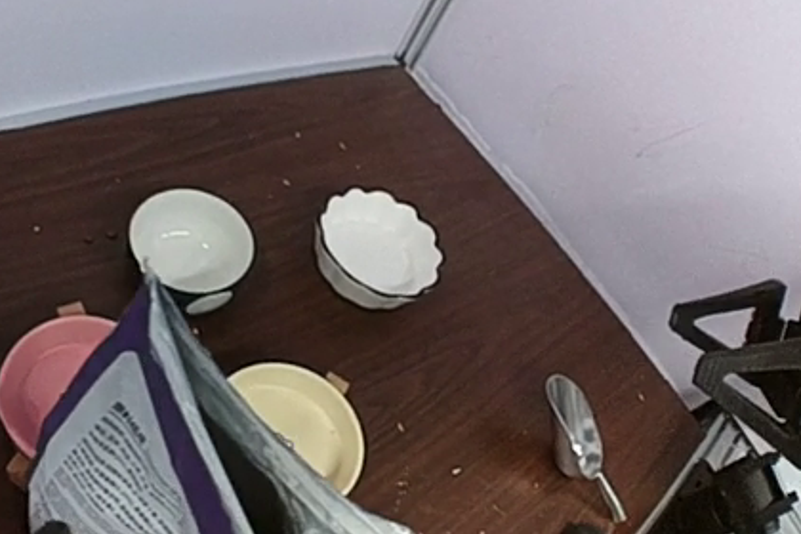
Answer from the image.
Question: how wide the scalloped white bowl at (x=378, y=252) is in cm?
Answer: 13.6 centimeters

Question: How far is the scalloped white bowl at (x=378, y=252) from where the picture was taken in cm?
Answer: 68.2 centimeters

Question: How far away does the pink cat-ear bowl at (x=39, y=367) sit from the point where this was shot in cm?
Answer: 45.8 centimeters

